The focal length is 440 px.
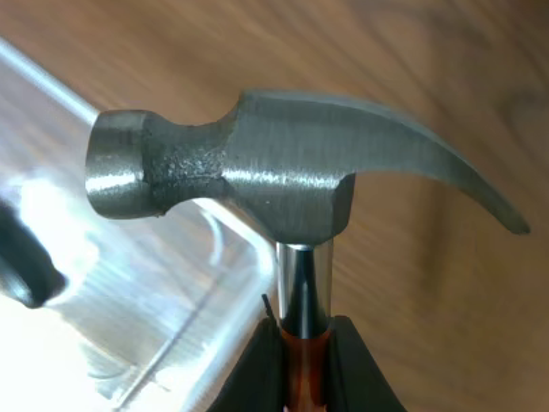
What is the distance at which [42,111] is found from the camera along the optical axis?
11.75 inches

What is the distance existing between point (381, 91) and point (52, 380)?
12.18 inches

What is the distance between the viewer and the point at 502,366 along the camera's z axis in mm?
341

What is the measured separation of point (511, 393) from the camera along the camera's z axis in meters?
0.344

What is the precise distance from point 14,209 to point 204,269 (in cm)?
13.2

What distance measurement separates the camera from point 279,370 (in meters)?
0.075

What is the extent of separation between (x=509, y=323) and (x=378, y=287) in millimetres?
111

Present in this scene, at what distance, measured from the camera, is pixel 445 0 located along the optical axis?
1.016ft

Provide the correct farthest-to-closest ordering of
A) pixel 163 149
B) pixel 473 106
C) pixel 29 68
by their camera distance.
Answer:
pixel 473 106, pixel 29 68, pixel 163 149

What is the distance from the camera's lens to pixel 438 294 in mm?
331

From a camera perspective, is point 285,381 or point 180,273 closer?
point 285,381

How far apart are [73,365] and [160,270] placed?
89 mm

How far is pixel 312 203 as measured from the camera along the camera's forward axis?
0.071 m

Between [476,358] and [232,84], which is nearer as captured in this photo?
[232,84]

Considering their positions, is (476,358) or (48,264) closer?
(48,264)

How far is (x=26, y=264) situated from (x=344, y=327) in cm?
27.9

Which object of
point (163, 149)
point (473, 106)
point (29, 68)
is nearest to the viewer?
point (163, 149)

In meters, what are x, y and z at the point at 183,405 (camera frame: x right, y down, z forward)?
(-0.065, 0.144, 0.326)

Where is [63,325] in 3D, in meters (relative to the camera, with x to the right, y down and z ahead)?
(-0.145, 0.083, 0.314)

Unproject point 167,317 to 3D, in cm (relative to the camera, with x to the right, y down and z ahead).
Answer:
(-7.5, 7.9, 31.9)

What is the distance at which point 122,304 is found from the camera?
0.316 metres

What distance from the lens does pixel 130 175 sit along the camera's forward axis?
2.84 inches

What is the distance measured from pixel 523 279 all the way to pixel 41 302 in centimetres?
35.2
